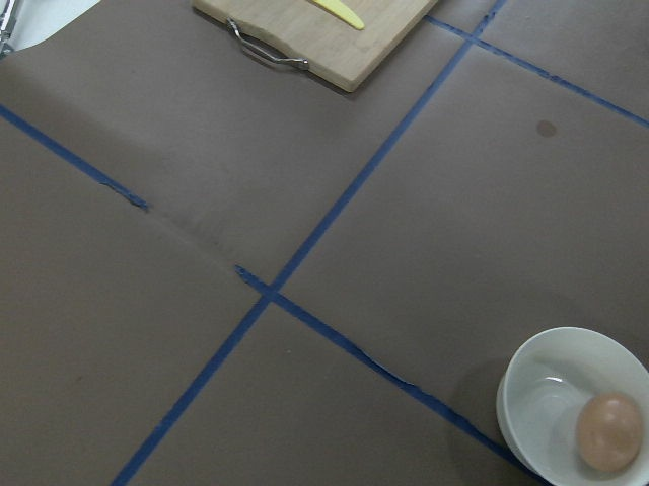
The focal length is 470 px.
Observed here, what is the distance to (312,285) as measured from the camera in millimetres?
362

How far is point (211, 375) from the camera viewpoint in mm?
329

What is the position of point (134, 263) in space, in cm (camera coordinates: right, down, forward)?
(-14.4, 1.4, 35.7)

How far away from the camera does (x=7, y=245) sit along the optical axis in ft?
1.167

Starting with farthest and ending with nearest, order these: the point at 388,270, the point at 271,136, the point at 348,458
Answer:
the point at 271,136 → the point at 388,270 → the point at 348,458

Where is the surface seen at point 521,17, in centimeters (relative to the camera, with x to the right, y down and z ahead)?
(20.7, -24.1, 49.6)

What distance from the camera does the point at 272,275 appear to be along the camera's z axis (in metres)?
0.363

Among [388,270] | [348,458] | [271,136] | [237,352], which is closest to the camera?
[348,458]

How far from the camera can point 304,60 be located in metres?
0.447

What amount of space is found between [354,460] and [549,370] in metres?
0.156

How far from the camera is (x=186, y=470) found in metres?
0.303

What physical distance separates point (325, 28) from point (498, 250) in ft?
0.891

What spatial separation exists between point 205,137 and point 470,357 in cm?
28.4

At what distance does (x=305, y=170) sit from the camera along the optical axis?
405 mm

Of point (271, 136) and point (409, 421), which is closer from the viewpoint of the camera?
point (409, 421)

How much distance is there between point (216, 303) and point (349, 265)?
105 millimetres

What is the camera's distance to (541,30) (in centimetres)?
48.9

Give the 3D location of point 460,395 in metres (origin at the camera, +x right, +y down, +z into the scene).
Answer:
(0.097, 0.107, 0.336)

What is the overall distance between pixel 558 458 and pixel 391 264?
0.578 feet

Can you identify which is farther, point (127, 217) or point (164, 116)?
point (164, 116)

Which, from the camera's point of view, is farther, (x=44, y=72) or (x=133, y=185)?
(x=44, y=72)

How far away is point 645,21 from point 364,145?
356mm

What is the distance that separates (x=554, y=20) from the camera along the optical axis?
1.629ft
